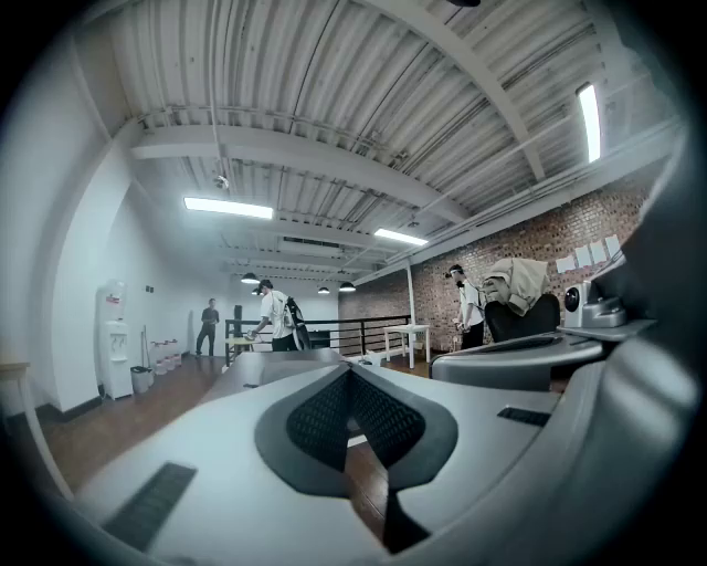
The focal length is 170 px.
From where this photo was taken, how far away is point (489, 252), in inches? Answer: Roughly 108.3 in.
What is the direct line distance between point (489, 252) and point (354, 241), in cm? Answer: That's roughly 293.7 cm.
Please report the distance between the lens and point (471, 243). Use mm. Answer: 3116 mm, roughly.
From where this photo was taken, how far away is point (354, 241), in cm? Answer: Roughly 379.2 cm from the viewpoint.
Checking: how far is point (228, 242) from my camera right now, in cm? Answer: I'd say 390.4 cm.
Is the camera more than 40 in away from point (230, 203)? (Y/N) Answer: Y.
